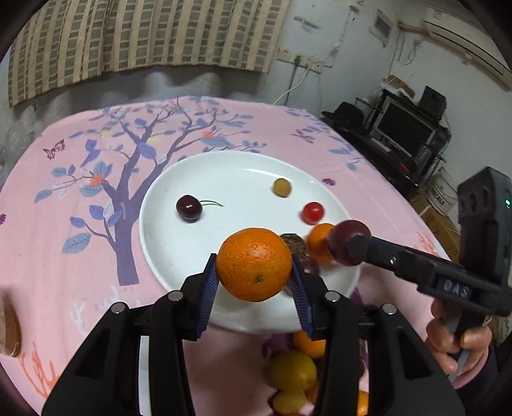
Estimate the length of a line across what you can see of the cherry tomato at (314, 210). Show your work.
Physical size ~ 3.2 cm
Opposite edges: (304, 221), (321, 204)
Apparent size = sqrt((321 - 304)**2 + (221 - 204)**2) = 24 px
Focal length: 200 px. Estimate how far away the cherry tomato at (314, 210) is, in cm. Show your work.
Distance from the camera = focal length * physical size / apparent size = 200 * 3.2 / 24 = 26.7 cm
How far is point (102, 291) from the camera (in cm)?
13.6
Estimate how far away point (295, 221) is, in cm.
25.9
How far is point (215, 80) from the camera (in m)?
0.838
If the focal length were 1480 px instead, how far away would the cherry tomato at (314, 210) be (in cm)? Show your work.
Distance from the camera = focal length * physical size / apparent size = 1480 * 3.2 / 24 = 197.3 cm
